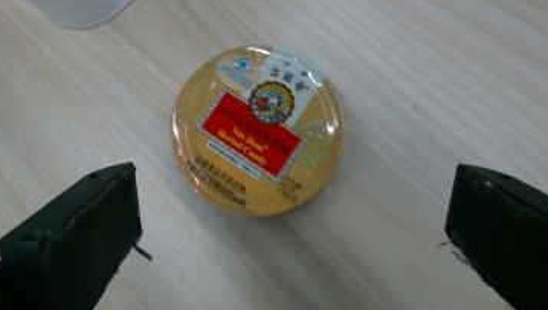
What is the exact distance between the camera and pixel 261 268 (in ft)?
0.474

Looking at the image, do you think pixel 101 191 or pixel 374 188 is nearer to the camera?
pixel 101 191

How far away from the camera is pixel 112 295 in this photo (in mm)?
145

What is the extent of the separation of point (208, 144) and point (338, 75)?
0.069 metres

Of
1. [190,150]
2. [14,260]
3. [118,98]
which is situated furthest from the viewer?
[118,98]

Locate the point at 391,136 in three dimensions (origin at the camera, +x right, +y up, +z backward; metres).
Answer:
(0.053, 0.008, -0.152)

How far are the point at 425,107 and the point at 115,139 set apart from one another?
0.481ft

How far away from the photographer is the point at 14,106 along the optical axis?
165 millimetres

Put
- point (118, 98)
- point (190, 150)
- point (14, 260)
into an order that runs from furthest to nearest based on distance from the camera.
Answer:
1. point (118, 98)
2. point (190, 150)
3. point (14, 260)

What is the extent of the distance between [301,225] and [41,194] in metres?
0.125

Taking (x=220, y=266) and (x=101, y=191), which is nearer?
(x=101, y=191)

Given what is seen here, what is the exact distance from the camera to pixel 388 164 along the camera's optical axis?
150mm

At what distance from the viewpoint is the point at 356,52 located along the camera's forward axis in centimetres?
15.9

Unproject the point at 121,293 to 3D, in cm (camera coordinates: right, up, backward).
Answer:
(-6.8, -6.2, -14.5)

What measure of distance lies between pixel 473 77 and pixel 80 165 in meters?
0.190

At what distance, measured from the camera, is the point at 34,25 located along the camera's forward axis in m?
0.172

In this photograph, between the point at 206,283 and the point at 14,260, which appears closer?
the point at 14,260

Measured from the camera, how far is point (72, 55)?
0.167 m

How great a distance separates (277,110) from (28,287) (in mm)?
102

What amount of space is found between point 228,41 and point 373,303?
13.7cm

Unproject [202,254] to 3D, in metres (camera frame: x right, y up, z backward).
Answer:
(-0.032, -0.044, -0.146)

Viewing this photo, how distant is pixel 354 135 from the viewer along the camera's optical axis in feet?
0.500

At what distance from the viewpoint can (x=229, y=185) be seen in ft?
0.449
